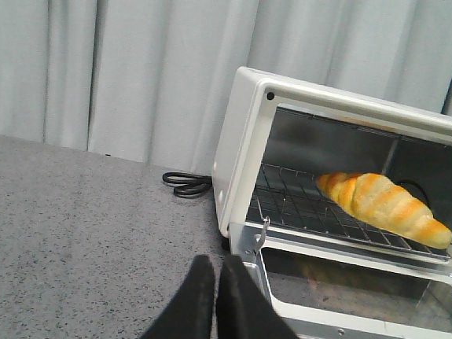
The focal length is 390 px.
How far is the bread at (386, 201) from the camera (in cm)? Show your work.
Physical size ≈ 5.3 cm
Edges: (376, 227), (394, 184)
Apparent size = √((394 − 376)² + (227 − 184)²) = 47 px
Depth = focal length × physical size / apparent size = 390 × 5.3 / 47 = 44.0 cm
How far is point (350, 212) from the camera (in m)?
0.436
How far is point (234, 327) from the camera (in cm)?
7.6
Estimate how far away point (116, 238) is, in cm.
42.9
